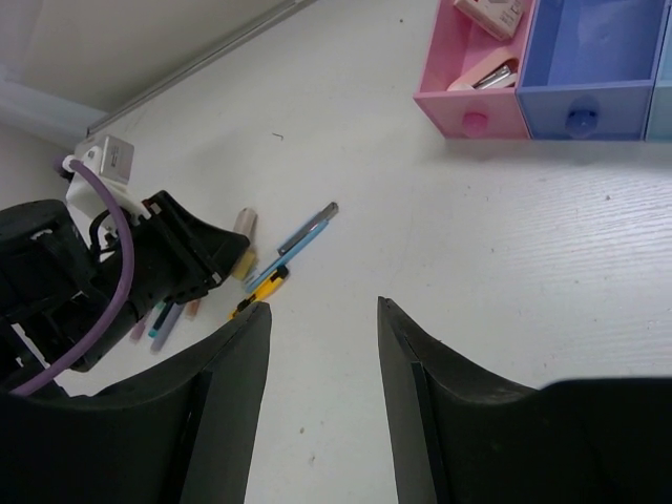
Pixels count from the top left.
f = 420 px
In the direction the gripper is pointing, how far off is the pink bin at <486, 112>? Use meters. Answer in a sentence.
Along where the gripper points, the separation between its tips and the pink bin at <486, 112> is 0.197 m.
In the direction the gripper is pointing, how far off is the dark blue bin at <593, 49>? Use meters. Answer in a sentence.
Along where the gripper points, the separation between its tips and the dark blue bin at <593, 49> is 0.241 m.
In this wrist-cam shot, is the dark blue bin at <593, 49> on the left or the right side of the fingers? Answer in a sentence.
The dark blue bin at <593, 49> lies to the gripper's right.
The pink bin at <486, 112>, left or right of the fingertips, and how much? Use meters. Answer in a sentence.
The side-to-side move that centers the gripper on the pink bin at <486, 112> is 0.117 m to the right.
